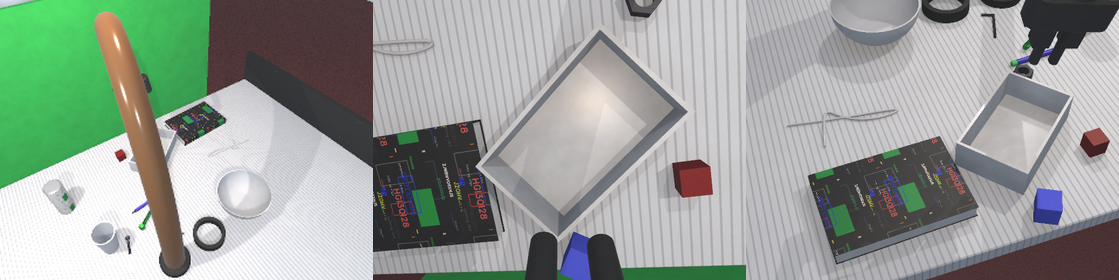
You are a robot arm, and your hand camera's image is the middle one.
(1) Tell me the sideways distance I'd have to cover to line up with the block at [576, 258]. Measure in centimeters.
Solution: 1.3 right
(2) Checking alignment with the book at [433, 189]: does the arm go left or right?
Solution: left
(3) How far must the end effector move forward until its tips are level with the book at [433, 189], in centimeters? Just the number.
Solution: 18.6
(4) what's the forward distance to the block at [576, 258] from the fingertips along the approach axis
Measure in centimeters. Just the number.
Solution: 13.9
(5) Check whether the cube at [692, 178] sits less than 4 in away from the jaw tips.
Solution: No.
